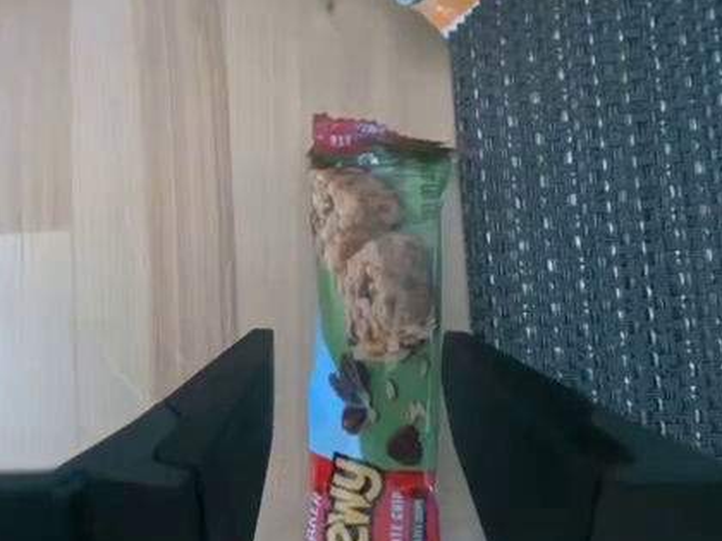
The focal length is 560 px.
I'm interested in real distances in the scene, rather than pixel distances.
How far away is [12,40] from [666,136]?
0.180 meters

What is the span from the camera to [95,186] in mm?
150

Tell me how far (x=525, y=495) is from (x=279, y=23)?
0.129 m

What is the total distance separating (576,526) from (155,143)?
0.436 feet

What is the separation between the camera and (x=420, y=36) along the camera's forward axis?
0.145m

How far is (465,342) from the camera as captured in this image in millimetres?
99

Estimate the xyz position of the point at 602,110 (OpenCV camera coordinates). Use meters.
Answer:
(0.058, -0.039, 0.139)

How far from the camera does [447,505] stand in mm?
134

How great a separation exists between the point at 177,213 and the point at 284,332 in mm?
43

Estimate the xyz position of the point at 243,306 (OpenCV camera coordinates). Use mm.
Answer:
(-31, 9, 143)

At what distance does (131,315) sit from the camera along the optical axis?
0.478ft

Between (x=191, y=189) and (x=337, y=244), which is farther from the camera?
(x=191, y=189)

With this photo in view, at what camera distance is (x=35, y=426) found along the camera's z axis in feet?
0.475

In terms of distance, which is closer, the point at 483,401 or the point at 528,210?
the point at 483,401

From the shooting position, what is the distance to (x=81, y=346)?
0.146m

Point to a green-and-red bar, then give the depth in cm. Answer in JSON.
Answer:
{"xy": [372, 354], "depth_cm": 12.0}

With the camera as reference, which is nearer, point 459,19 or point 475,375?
point 475,375

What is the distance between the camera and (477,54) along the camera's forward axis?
143 mm
